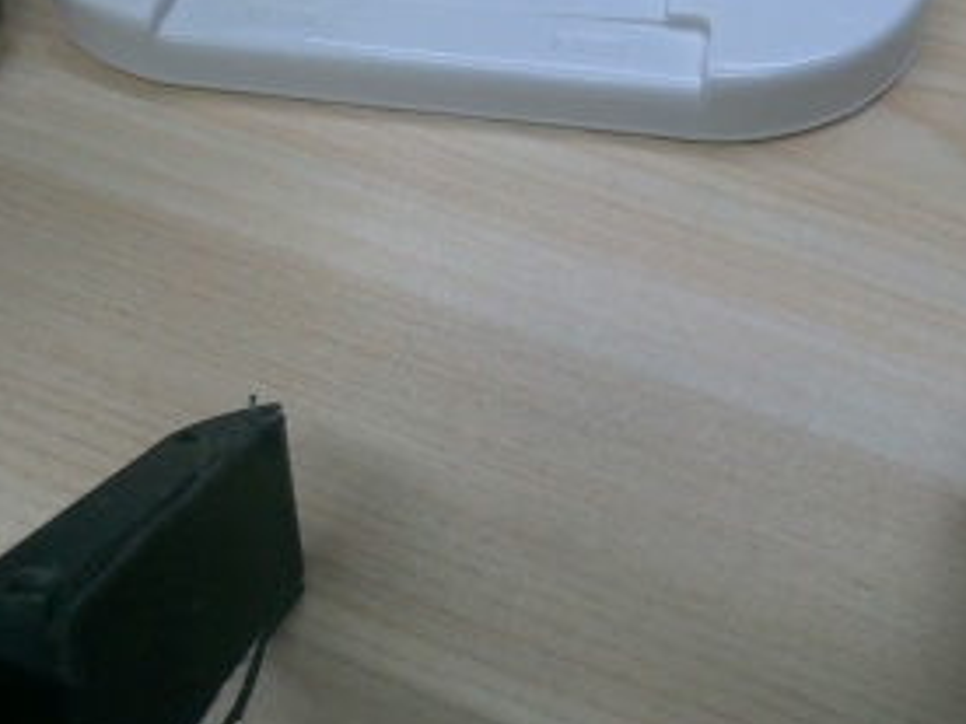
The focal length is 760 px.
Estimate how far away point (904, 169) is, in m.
0.128
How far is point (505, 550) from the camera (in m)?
0.099
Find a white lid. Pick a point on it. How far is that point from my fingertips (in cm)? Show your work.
Where the fingertips would meet: at (657, 425), depth ≈ 11.2 cm
White lid: at (694, 50), depth ≈ 12.5 cm
Ahead = object depth − fingertip depth = 12.5 − 11.2 = 1.3 cm
Right of the fingertips ≈ 0.7 cm
Down from the fingertips ≈ -6.1 cm
Straight-line distance = √(ahead² + right² + down²) = √(1.3² + 0.7² + (-6.1)²) = 6.3 cm
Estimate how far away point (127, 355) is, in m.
0.112
